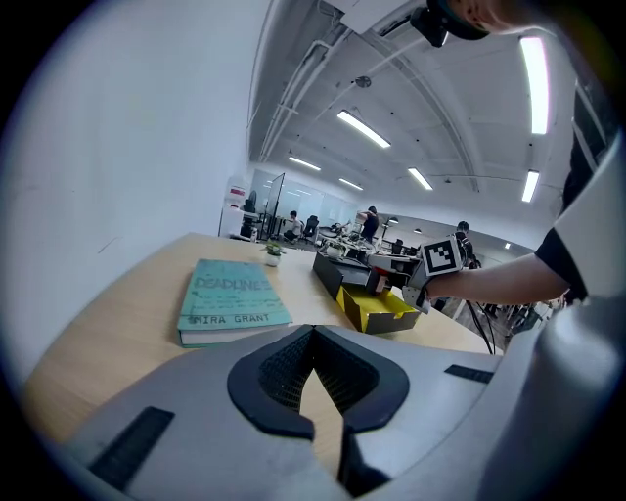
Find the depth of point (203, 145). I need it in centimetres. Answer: Its depth is about 64.3 cm.
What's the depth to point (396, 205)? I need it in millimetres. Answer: The depth is 5287 mm.
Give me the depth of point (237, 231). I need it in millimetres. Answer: 2047 mm from the camera.
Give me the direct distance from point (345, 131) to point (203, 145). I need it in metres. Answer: Straight line: 4.285 m.
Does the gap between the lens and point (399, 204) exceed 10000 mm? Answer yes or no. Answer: no
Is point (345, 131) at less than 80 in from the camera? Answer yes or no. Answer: no
